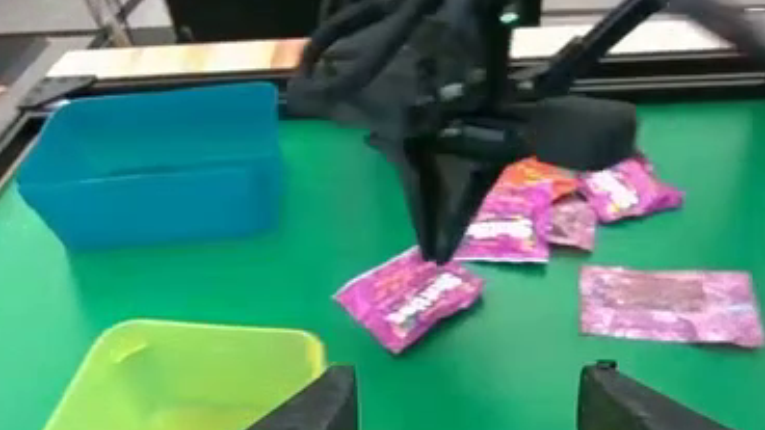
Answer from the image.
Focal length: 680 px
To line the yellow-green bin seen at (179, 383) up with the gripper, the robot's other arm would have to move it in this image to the right.
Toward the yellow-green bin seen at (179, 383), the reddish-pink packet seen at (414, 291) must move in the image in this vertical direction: down.
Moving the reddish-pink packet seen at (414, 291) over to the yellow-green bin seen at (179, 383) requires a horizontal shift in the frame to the left.
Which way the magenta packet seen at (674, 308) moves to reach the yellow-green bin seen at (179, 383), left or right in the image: left.
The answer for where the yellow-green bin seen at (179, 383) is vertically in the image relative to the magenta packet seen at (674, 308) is down.
